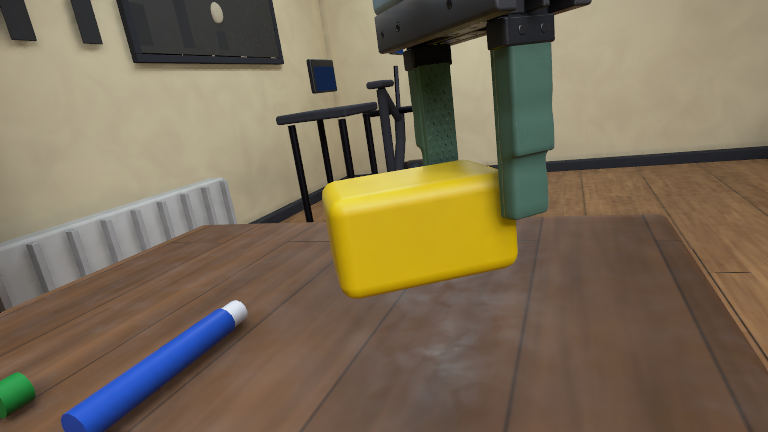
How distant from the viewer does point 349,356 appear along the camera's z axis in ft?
1.138

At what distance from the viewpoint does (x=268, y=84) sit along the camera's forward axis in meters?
4.127

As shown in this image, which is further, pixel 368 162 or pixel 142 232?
pixel 368 162

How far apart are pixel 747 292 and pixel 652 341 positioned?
6.563 ft

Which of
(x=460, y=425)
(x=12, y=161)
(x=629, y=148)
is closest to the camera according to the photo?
(x=460, y=425)

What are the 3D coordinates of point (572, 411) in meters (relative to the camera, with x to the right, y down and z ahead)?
(0.110, 0.114, 0.259)

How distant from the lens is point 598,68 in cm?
417.6

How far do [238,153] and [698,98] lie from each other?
408.1 centimetres

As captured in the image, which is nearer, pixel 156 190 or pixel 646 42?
pixel 156 190

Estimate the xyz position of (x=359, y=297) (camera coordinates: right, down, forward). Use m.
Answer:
(-0.011, 0.038, 0.207)

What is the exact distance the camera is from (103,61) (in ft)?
8.758

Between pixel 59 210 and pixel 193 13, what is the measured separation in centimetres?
173.5

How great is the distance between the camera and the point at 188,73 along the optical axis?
10.705ft

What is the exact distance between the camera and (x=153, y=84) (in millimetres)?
2986

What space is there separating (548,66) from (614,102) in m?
4.666

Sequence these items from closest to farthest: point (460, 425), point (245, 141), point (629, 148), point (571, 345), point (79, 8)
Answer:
point (460, 425) < point (571, 345) < point (79, 8) < point (245, 141) < point (629, 148)

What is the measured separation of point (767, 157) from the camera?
378.9cm

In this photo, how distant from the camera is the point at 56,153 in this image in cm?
241.2

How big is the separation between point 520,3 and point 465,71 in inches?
186.81

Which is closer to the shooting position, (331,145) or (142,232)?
(142,232)

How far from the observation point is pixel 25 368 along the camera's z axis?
0.402 meters

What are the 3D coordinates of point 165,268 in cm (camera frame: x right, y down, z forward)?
(-31.0, 7.4, 62.8)

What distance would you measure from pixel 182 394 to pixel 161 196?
8.757ft
